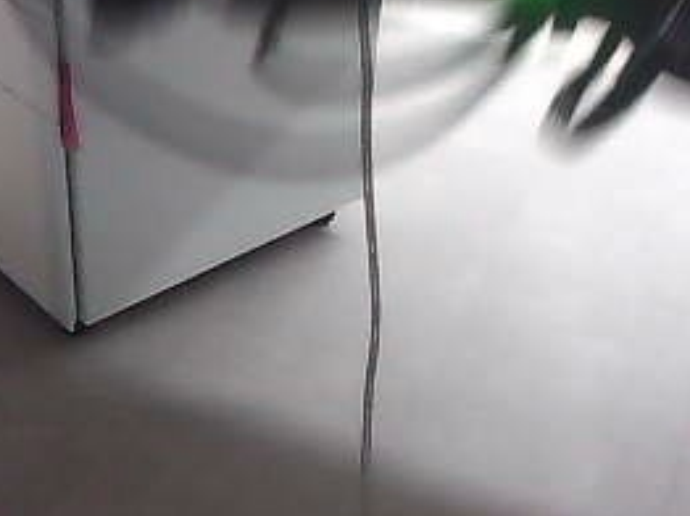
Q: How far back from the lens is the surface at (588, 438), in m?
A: roughly 1.466 meters
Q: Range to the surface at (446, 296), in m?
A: roughly 1.687 meters
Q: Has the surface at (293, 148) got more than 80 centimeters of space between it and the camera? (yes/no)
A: yes
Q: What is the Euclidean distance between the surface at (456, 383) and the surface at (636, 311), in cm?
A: roughly 31.1 centimeters
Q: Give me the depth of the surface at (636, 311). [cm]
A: roughly 168.3 centimeters
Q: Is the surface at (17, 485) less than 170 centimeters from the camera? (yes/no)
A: yes
